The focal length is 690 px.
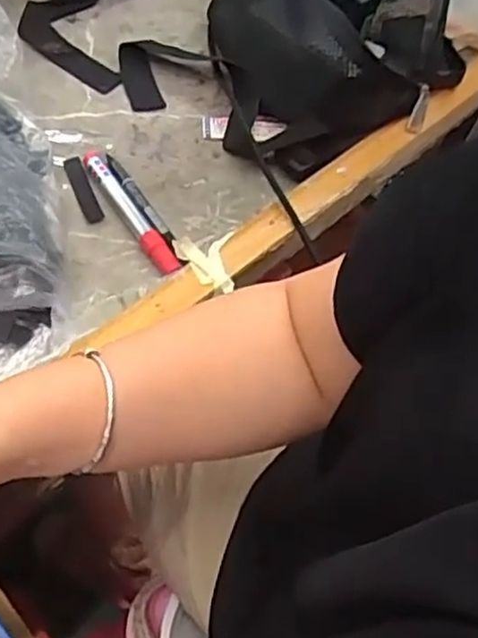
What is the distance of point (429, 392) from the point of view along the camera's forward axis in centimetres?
26.9

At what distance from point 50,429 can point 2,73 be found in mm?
371

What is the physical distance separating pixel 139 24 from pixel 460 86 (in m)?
0.31

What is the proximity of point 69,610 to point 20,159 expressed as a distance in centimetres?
69.3

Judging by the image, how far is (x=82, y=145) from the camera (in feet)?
1.90

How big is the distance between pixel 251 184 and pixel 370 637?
1.284 feet

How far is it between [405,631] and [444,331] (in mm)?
108

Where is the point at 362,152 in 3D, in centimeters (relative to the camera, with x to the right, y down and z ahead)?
(9.9, -14.2, 59.7)

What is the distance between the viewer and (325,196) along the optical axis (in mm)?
564

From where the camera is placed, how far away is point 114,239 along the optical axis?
1.747ft

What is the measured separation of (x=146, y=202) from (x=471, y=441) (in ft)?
1.19

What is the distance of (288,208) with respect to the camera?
542mm

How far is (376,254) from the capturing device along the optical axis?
34.5cm

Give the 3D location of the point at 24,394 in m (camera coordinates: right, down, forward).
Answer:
(-0.106, 0.036, 0.328)

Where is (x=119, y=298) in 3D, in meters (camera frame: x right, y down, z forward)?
(-0.090, -0.016, 0.501)

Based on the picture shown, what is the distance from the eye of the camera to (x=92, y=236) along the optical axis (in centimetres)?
53.3

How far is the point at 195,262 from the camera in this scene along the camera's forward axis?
506 mm

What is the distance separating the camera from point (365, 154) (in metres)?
0.60
